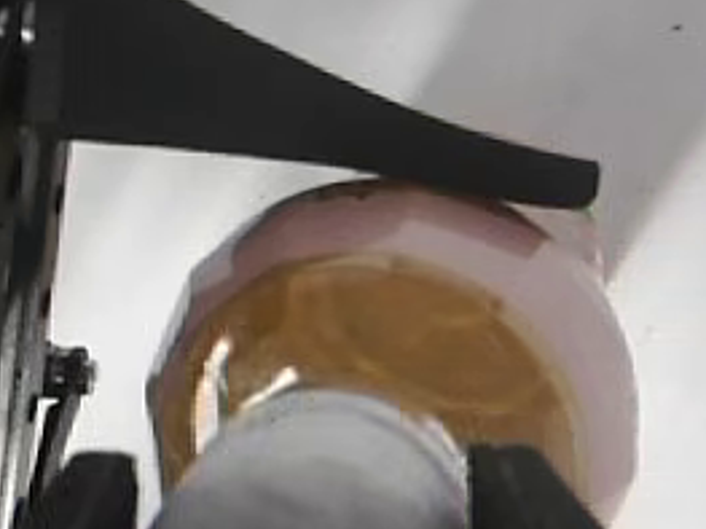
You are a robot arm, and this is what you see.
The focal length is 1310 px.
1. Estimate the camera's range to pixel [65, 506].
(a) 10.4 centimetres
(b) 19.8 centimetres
a
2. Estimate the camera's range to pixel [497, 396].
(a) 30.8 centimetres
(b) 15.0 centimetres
b
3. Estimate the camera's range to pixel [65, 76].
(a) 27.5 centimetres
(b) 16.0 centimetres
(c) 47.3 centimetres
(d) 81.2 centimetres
b
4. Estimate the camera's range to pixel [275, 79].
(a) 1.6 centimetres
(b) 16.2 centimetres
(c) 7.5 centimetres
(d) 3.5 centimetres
b
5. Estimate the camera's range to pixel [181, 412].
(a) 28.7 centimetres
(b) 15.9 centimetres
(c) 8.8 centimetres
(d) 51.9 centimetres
b
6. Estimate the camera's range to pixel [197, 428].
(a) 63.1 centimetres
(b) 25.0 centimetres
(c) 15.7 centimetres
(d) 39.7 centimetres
c
